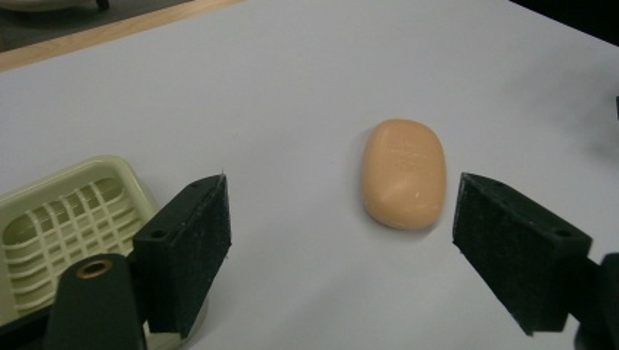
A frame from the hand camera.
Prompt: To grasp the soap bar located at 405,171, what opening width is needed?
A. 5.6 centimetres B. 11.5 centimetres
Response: A

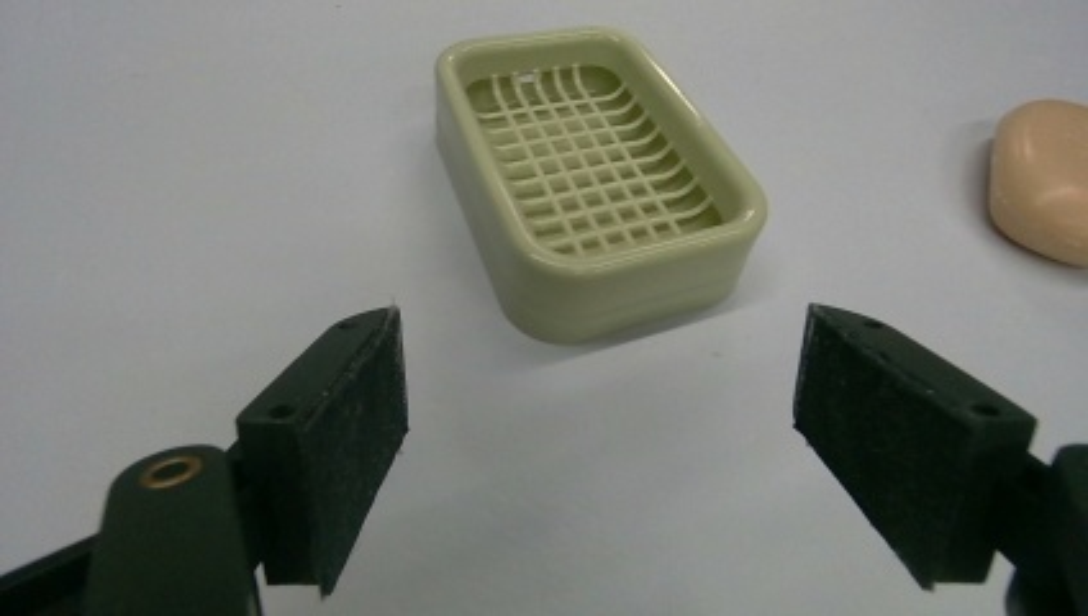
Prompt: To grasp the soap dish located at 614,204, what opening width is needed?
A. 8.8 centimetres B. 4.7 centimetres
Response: A

